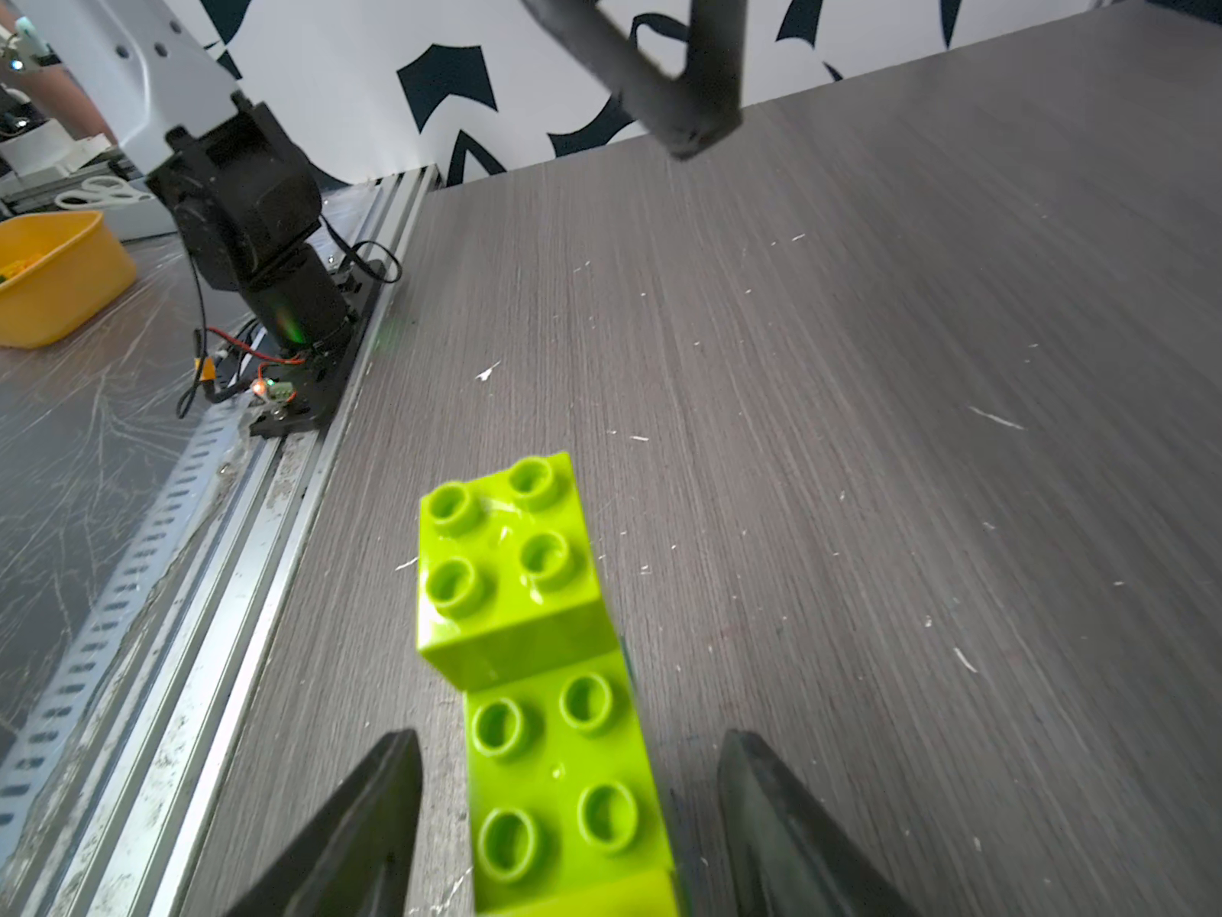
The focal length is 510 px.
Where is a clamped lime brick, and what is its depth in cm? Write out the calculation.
Location: (512, 609)
Endpoints: (418, 595), (590, 551)
Apparent span = sqrt((590 - 418)^2 + (595 - 551)^2) = 178 px
Physical span ≈ 3.0 cm
Distance = focal length * physical span / apparent span = 510 * 3.0 / 178 = 8.6 cm
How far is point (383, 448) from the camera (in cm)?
33.9
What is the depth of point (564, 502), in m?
0.097
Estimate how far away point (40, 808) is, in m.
0.237
